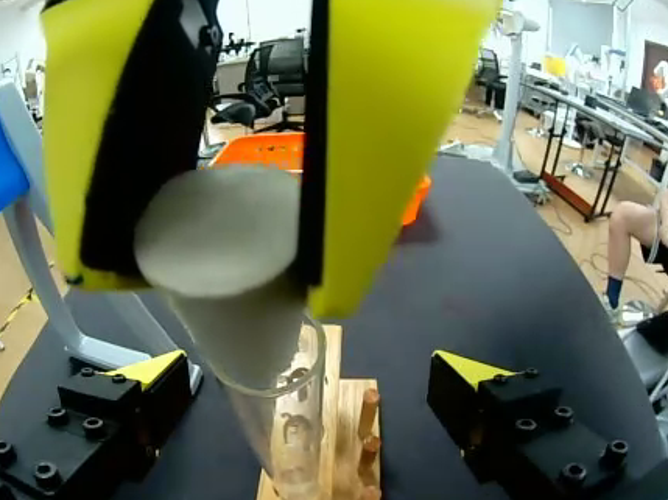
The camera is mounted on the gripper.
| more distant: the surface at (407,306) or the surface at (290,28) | the surface at (290,28) |
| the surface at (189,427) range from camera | 9 in |
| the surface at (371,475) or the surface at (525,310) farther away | the surface at (525,310) |
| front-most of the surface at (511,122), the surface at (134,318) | the surface at (134,318) |
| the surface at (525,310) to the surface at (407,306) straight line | 5 in |
